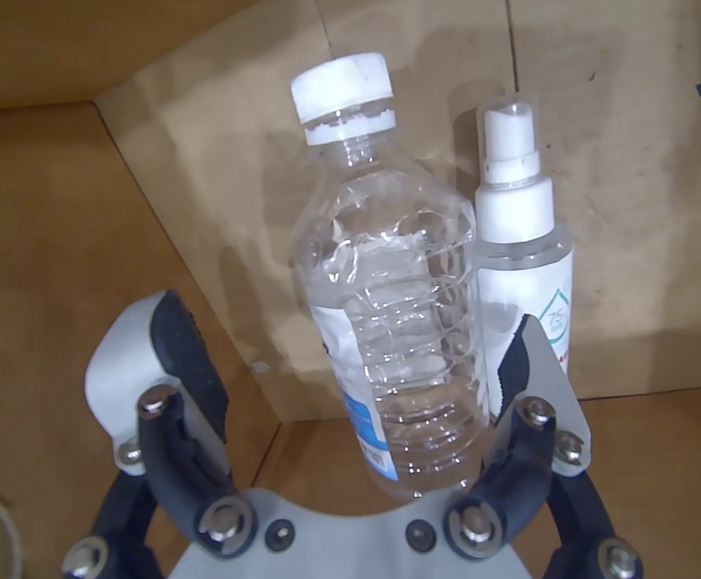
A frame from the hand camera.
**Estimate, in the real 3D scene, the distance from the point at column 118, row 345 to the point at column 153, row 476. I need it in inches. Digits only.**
1.5

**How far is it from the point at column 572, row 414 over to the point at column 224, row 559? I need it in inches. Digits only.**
3.4

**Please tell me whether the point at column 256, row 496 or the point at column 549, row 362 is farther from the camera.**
point at column 549, row 362

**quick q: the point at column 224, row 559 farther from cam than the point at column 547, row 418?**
No.

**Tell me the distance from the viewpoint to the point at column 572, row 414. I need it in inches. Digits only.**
3.3

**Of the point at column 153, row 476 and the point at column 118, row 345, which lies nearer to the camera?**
point at column 153, row 476

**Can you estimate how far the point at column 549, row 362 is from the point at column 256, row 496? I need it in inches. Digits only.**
3.4

